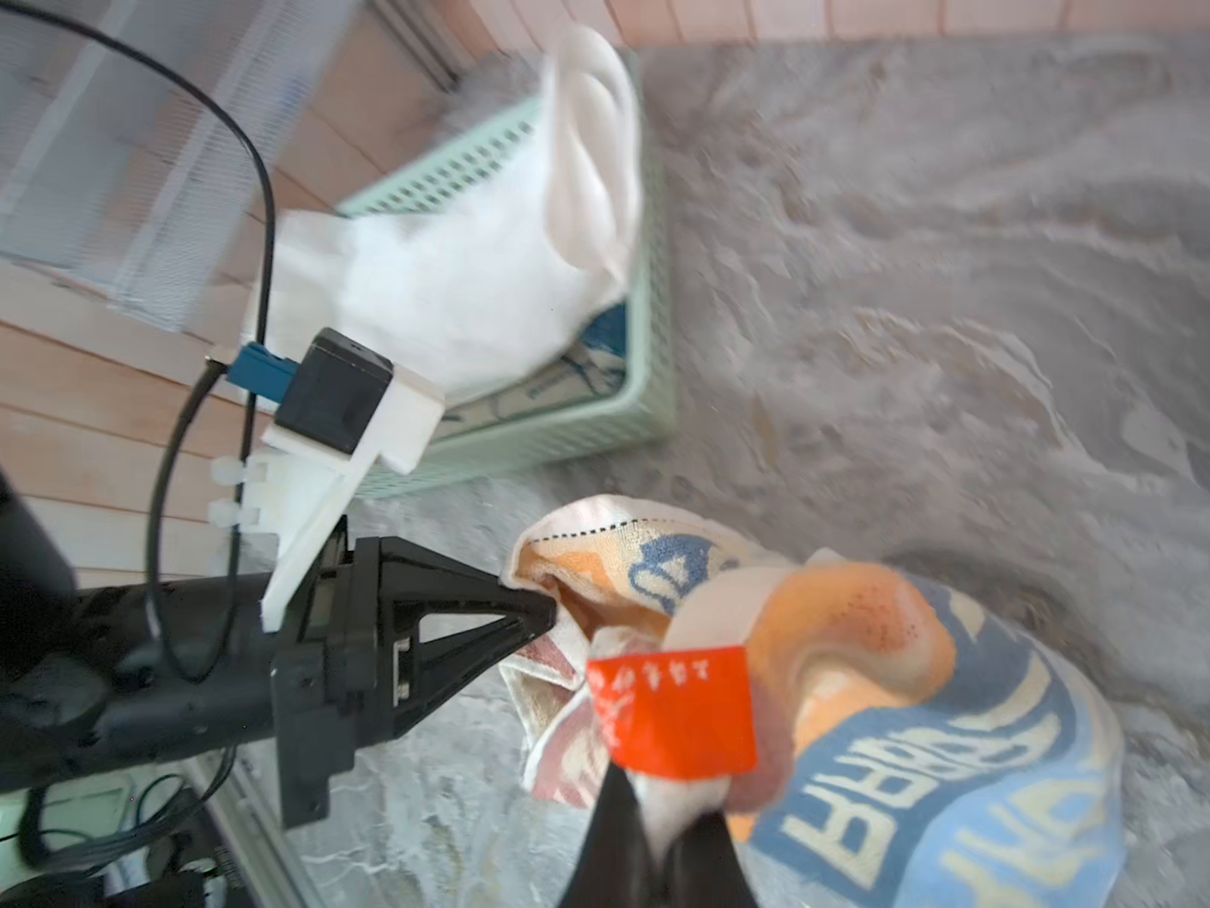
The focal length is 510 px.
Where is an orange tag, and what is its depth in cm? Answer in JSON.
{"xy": [674, 701], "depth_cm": 6.8}
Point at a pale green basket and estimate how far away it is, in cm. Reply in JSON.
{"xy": [604, 424], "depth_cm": 29.9}
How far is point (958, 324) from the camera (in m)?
0.29
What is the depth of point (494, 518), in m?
0.40
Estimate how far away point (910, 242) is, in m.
0.31
